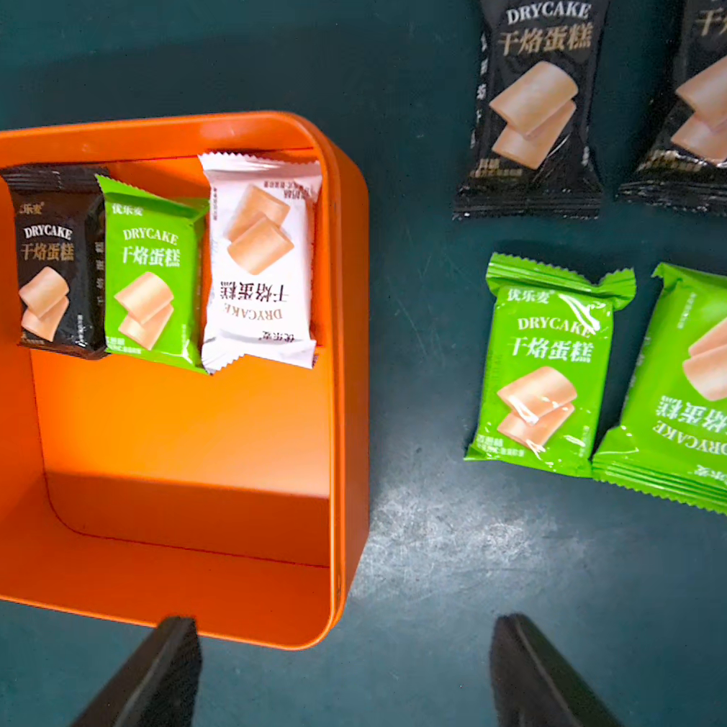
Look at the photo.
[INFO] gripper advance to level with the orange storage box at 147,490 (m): 0.15
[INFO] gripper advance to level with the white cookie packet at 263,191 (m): 0.15
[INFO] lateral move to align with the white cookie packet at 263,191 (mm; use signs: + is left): 32
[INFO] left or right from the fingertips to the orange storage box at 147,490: left
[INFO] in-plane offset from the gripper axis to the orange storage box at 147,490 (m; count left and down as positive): 0.10, 0.08
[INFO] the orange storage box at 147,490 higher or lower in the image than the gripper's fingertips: higher
